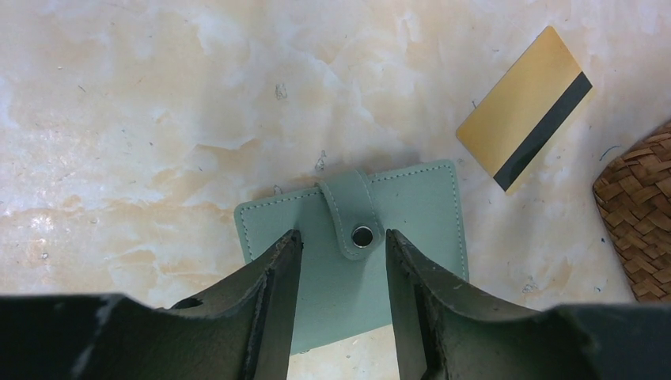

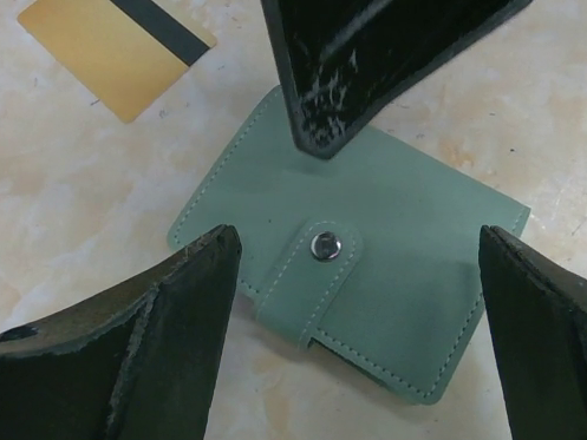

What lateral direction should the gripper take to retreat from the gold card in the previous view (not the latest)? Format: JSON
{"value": "left"}
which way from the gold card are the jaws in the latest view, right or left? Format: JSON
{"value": "right"}
